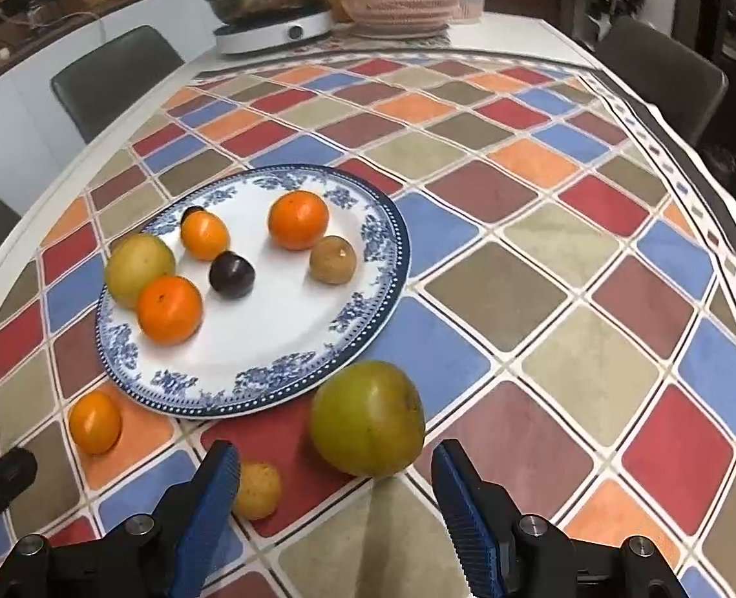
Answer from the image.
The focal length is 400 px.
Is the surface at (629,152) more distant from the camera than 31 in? No
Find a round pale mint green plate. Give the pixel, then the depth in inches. Round pale mint green plate not found
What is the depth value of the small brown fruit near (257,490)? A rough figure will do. 6 in
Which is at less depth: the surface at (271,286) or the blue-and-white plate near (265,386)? The blue-and-white plate near (265,386)
